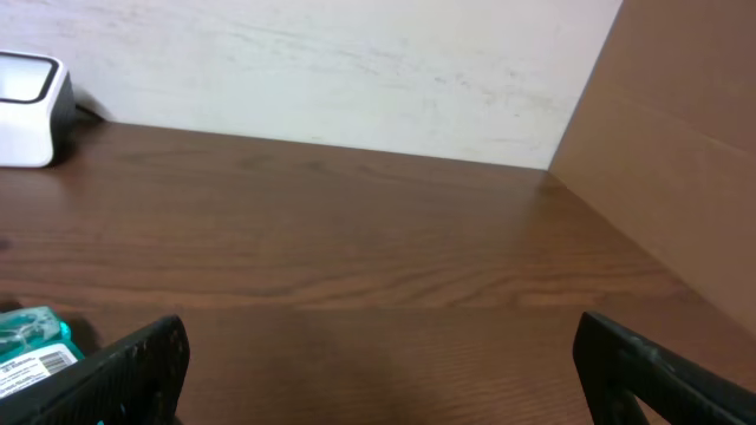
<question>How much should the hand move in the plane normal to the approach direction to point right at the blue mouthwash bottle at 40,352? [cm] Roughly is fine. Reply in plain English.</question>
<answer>The gripper should go 18 centimeters to the left and 8 centimeters down.</answer>
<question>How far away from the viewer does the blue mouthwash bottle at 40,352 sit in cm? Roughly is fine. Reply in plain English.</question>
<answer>Looks like 21 centimeters.</answer>
